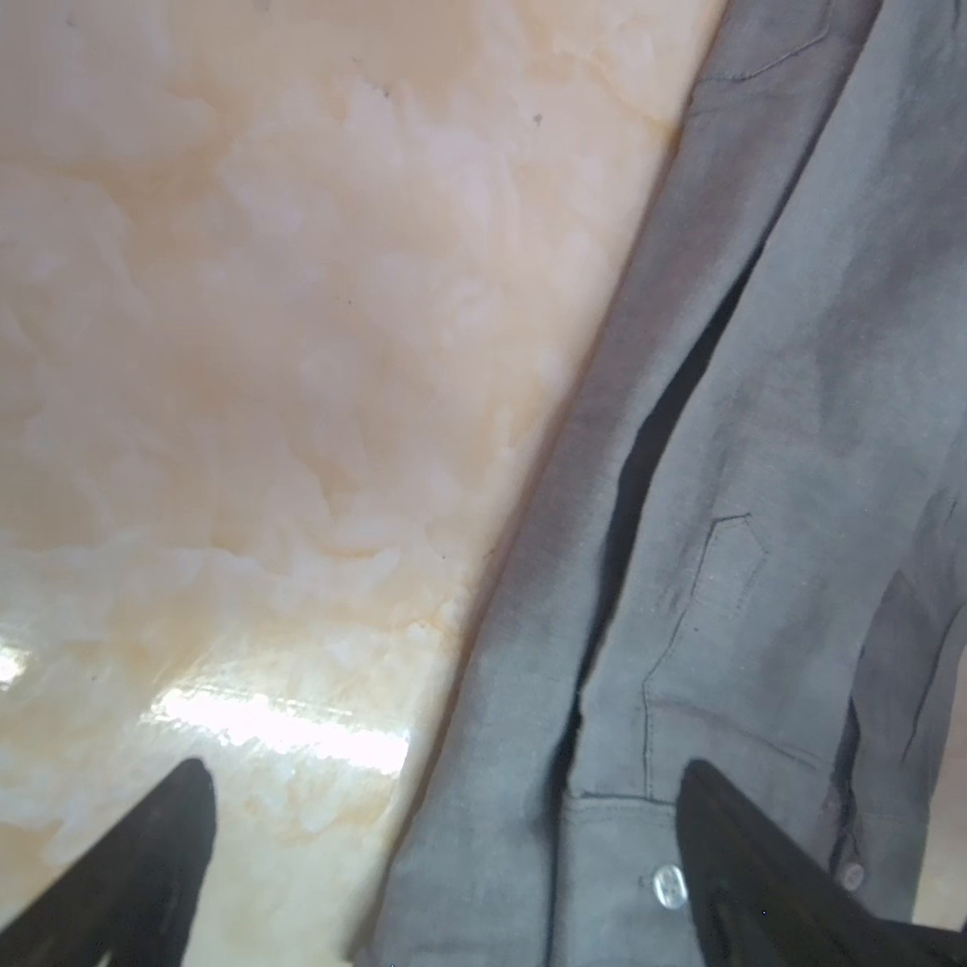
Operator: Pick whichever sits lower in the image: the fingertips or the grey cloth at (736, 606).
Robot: the fingertips
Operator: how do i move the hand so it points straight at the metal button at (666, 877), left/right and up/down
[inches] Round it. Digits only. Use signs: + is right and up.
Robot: 3, -4
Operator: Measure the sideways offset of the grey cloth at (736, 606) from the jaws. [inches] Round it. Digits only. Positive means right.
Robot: 4
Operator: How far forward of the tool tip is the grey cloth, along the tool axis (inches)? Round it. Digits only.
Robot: 3
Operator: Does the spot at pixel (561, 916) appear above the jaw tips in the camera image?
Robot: no
